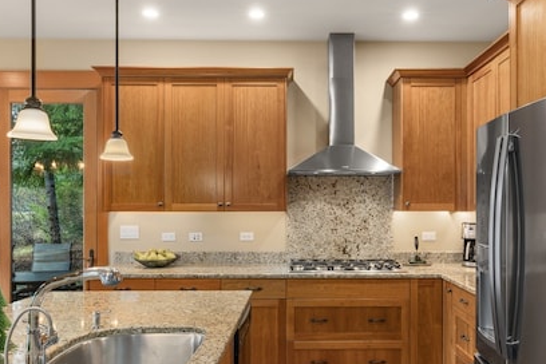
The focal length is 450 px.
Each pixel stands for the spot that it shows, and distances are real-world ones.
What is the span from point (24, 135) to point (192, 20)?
6.97 feet

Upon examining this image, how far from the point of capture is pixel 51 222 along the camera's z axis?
4243 mm

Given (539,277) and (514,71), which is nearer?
(539,277)

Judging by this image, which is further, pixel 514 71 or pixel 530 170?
pixel 514 71

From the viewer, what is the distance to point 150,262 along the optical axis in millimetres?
3850

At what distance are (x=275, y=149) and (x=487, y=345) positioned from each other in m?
2.37

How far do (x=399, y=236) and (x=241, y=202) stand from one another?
147 centimetres

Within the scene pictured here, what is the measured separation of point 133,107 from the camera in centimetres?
391

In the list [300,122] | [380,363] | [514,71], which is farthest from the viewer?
[300,122]

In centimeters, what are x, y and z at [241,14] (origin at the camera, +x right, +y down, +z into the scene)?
(-23, -130, 361)

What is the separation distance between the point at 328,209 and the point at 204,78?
1568 mm

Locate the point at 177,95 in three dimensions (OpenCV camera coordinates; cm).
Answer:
(-79, -72, 391)

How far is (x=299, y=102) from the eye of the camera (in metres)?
4.16

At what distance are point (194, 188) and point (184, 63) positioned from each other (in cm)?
118

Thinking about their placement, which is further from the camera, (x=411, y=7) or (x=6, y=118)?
(x=6, y=118)

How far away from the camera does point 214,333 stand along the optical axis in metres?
1.73

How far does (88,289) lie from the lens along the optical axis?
3.83 metres

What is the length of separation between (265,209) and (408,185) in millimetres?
1218

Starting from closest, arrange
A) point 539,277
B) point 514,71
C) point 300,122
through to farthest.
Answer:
1. point 539,277
2. point 514,71
3. point 300,122

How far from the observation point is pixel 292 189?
412 centimetres

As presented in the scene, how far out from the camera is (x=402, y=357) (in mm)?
3382

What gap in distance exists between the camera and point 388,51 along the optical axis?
4.15 metres

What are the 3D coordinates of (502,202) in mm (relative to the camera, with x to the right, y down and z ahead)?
(898, 81, 1715)
